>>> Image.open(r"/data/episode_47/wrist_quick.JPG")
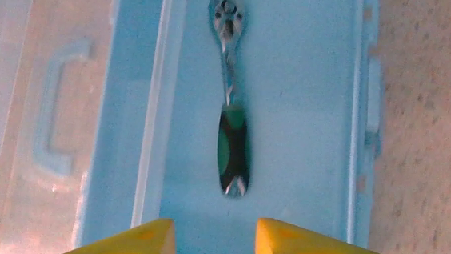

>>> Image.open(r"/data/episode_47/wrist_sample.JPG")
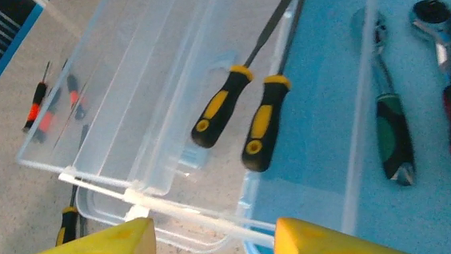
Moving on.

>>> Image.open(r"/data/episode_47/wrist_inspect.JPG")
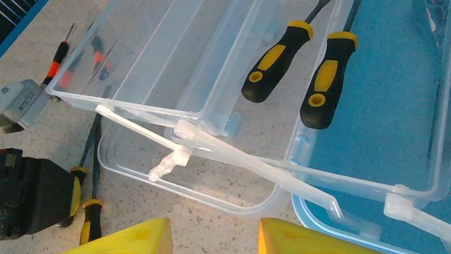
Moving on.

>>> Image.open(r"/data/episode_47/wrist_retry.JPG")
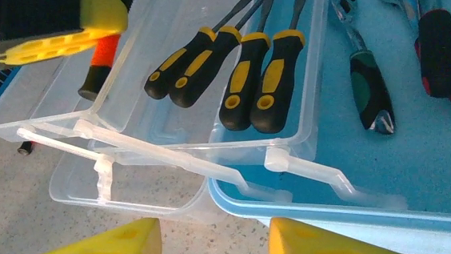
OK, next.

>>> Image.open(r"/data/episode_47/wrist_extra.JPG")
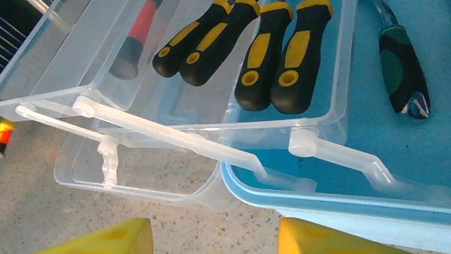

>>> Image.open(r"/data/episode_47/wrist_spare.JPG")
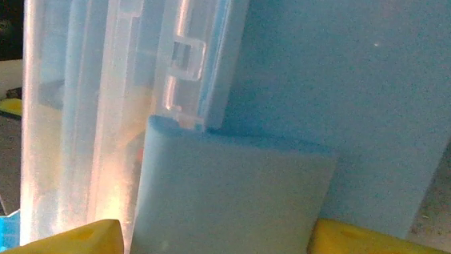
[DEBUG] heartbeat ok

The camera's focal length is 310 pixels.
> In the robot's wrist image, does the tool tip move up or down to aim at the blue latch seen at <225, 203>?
up
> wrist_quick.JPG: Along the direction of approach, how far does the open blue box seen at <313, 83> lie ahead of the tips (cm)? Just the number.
14.2
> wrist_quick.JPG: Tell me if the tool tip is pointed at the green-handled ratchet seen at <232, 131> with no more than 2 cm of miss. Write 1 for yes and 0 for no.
0
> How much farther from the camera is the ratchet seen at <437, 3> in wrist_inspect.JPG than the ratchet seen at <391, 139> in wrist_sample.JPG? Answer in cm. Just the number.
3.2
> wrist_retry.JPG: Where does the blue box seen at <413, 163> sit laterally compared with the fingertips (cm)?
right: 11.6
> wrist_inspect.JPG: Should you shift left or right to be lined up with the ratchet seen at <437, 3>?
right
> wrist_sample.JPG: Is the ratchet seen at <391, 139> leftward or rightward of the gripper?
right
